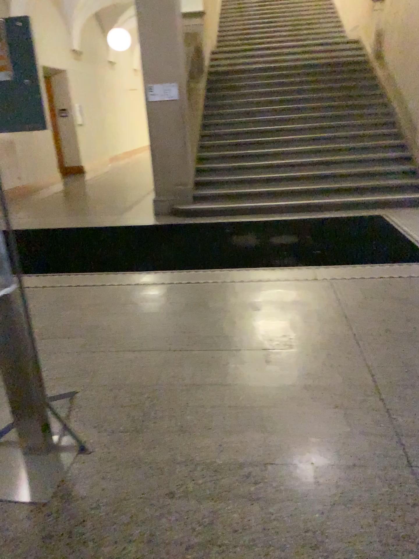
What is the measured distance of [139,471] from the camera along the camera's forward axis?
1982mm

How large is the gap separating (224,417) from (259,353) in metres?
0.66

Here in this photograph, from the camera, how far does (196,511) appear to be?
5.80 feet

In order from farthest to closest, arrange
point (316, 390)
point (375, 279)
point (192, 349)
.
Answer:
point (375, 279), point (192, 349), point (316, 390)

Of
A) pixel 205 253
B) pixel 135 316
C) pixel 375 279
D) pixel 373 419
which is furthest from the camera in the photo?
pixel 205 253

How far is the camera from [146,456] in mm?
2068

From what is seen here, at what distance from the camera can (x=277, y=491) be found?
1.83m

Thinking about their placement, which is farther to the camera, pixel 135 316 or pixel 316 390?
pixel 135 316

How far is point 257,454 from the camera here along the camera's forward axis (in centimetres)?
203

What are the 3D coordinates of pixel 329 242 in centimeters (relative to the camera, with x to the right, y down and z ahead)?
(129, -33, 491)

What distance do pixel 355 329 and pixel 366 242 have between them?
78.7 inches

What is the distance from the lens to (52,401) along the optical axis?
2486 millimetres

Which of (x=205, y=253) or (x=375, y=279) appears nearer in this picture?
(x=375, y=279)

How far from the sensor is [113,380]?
2.68m

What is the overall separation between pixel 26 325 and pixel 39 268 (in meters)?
2.96

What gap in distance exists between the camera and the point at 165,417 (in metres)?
2.33

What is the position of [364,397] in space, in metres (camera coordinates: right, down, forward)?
(0.80, 0.64, 2.38)

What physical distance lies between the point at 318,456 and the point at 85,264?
11.2 feet

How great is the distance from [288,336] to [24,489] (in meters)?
1.79

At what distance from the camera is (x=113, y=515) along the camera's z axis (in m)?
1.77

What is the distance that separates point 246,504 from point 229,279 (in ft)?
8.27

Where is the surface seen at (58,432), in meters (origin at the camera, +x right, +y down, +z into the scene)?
(-0.73, 0.77, 2.24)

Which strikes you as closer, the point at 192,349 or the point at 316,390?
the point at 316,390
